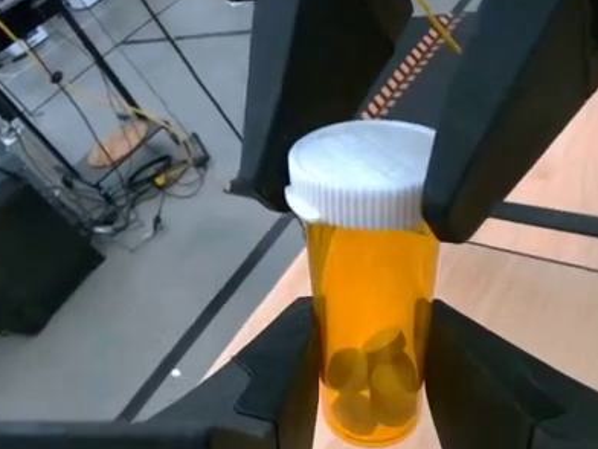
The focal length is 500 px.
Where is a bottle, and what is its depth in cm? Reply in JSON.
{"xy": [357, 161], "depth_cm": 7.2}
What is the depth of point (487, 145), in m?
0.060
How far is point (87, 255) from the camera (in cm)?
221.1
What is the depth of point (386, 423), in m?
0.093
